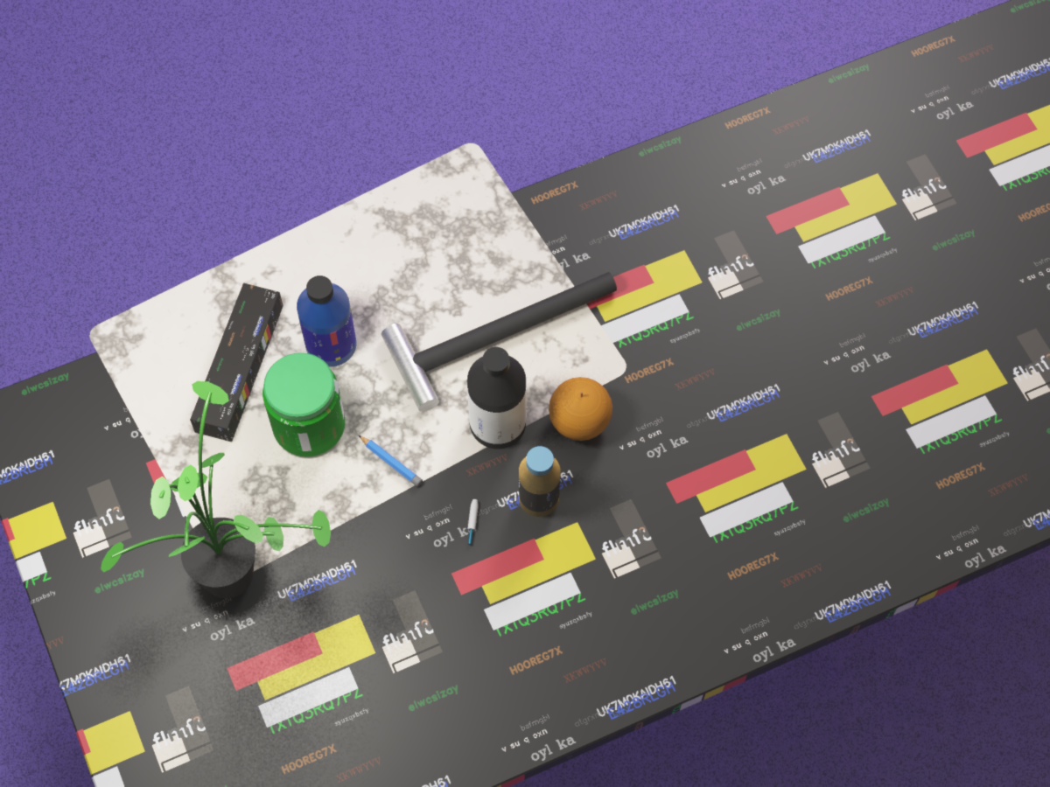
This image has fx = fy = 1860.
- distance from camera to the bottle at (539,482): 2.1 m
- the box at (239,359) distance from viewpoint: 2.2 m
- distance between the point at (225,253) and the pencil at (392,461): 1.0 m
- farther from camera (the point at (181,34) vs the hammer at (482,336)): the point at (181,34)
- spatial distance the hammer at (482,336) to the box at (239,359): 0.3 m
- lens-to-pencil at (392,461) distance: 2.2 m
